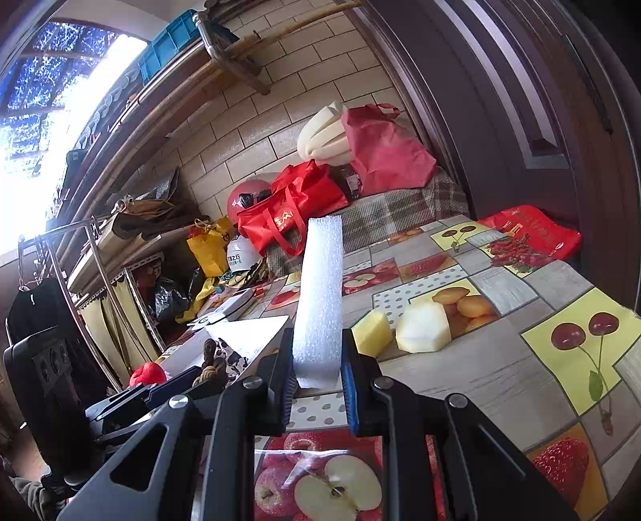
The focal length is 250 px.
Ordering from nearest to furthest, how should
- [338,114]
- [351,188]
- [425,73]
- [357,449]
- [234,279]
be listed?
[357,449] → [425,73] → [338,114] → [351,188] → [234,279]

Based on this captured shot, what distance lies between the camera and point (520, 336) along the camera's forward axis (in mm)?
175

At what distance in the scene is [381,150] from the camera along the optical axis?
2.307 feet

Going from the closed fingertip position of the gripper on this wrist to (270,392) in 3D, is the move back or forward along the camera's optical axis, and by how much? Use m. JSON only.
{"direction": "back", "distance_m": 0.054}

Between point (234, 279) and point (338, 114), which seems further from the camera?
point (234, 279)

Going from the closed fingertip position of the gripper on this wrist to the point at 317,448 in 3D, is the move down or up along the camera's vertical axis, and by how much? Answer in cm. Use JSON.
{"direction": "down", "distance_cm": 11.6}

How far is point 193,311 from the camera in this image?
1134 mm

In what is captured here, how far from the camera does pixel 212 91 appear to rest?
92.4cm

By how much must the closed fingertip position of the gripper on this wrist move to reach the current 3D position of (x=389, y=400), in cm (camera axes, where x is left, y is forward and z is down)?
(-2.1, -6.2, 0.3)

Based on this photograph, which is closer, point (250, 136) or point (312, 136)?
point (312, 136)

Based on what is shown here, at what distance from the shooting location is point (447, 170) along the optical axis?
74.3 cm

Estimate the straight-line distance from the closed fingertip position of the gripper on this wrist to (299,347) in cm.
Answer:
3.4

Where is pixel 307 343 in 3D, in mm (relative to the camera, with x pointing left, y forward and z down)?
(4, 97, 29)

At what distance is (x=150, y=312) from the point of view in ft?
3.49

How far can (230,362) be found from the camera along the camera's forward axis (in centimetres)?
31.2

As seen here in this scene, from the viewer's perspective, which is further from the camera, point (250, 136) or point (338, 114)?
point (250, 136)

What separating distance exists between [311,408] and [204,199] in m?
1.33

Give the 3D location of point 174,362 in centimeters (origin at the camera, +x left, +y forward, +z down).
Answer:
(28.5, 41.1, 18.1)

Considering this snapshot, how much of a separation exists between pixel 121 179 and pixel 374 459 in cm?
188.2

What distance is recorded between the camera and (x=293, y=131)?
1055 mm

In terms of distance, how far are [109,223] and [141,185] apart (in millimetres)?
693

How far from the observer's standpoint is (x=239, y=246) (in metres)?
1.04

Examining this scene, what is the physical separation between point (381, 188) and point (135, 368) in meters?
1.75

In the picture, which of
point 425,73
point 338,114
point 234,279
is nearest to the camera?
point 425,73

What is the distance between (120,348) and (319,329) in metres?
1.79

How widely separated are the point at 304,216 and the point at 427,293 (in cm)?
55.5

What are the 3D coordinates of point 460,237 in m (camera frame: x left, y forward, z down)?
(-0.304, 0.460, -0.072)
